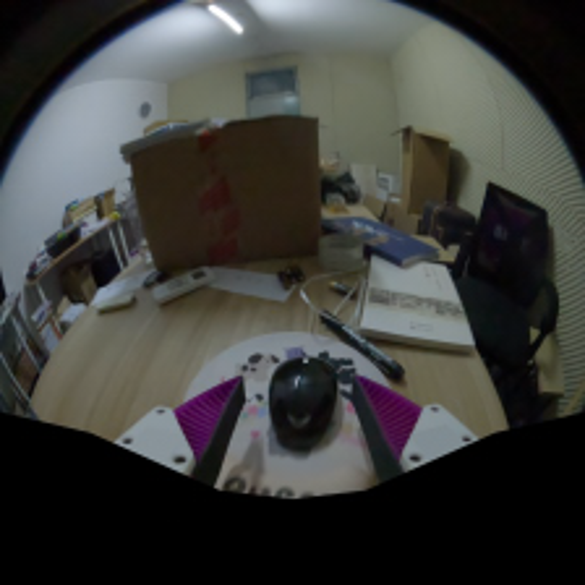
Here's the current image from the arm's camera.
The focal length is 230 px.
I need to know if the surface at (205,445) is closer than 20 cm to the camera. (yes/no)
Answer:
Yes
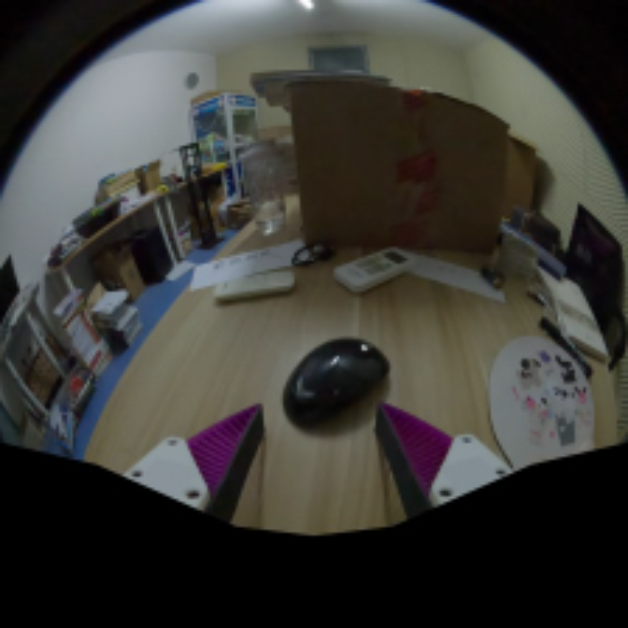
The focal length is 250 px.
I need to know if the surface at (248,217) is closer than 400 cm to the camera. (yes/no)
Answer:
Yes
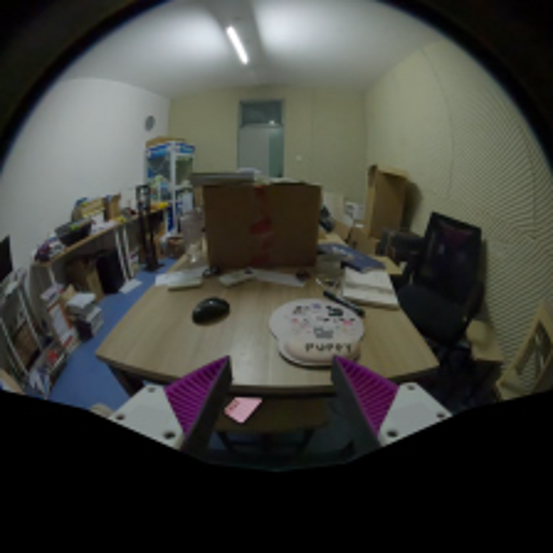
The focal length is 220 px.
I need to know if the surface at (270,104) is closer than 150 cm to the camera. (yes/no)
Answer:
No
